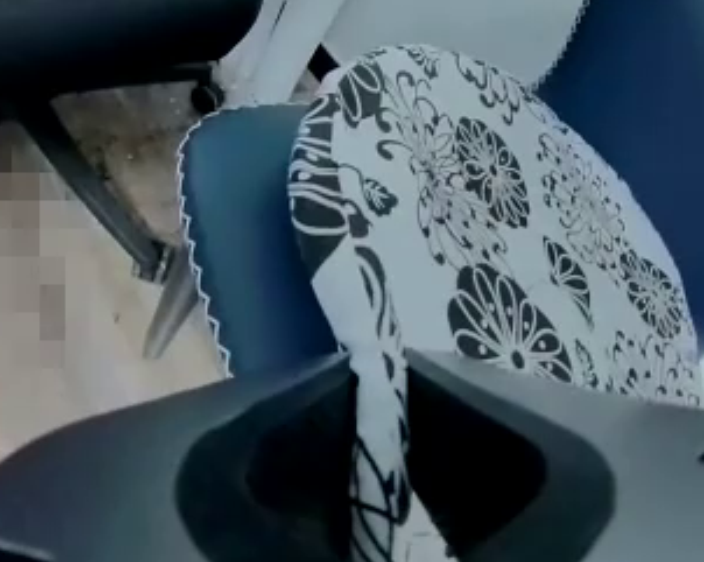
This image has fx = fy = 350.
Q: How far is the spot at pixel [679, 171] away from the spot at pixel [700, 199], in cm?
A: 3.6 cm
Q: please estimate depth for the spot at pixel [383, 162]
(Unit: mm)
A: 131 mm
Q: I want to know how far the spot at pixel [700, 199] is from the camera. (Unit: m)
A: 0.249 m
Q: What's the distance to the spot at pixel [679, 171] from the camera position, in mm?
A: 253 mm
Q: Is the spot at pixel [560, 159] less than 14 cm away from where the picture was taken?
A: no
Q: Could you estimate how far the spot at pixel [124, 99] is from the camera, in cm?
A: 58.6 cm
